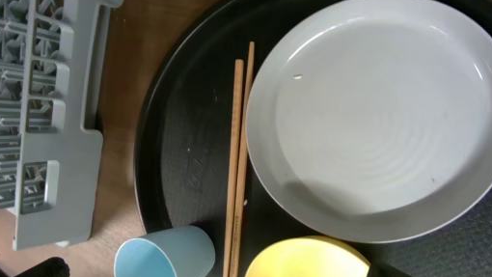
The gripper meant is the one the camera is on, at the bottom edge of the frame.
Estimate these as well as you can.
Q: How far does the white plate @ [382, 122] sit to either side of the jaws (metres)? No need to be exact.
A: Right by 0.13 metres.
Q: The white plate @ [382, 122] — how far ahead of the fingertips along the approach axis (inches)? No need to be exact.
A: 7 inches.
